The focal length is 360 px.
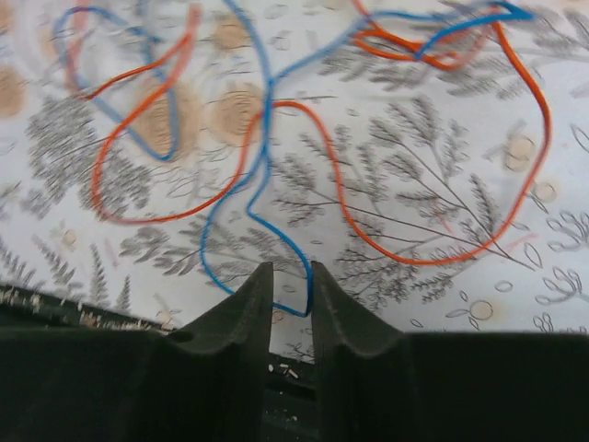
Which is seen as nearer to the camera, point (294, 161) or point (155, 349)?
point (155, 349)

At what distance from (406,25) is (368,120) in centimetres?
4.0

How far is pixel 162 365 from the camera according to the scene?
1.30 inches

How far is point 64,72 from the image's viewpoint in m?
0.19

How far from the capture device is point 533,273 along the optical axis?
0.483 ft

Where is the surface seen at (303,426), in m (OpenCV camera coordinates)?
(0.004, 0.106, 0.189)

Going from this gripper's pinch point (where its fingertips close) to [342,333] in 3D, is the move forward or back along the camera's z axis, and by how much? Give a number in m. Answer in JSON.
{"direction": "back", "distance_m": 0.072}

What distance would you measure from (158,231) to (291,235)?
0.07m

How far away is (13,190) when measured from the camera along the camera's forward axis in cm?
21.3

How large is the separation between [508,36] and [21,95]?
0.24m

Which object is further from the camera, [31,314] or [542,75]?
[31,314]

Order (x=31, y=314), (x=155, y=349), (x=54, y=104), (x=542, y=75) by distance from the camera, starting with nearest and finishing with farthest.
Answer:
1. (x=155, y=349)
2. (x=542, y=75)
3. (x=54, y=104)
4. (x=31, y=314)

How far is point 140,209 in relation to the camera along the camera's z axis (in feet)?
0.63

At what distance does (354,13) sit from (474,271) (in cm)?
12.0

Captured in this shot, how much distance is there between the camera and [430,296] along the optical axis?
0.523 ft

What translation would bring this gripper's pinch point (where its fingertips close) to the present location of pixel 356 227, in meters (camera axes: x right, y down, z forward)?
(0.029, -0.018, 0.014)

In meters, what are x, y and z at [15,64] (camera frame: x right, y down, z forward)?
(-0.156, -0.089, 0.199)

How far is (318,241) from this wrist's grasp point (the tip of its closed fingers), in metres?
0.03

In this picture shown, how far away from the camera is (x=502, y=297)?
0.498ft

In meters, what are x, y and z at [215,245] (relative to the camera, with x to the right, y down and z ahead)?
(-0.040, 0.010, 0.183)

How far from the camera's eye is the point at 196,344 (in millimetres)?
66

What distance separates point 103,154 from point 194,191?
0.189 ft

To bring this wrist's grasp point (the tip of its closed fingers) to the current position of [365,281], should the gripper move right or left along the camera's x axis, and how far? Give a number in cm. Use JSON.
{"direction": "right", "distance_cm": 3.4}

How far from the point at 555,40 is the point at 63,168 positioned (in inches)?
9.44

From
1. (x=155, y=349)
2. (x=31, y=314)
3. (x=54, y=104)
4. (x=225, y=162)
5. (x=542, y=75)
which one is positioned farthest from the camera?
(x=31, y=314)

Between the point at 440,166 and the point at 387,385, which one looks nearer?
the point at 387,385

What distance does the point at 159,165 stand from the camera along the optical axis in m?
0.18
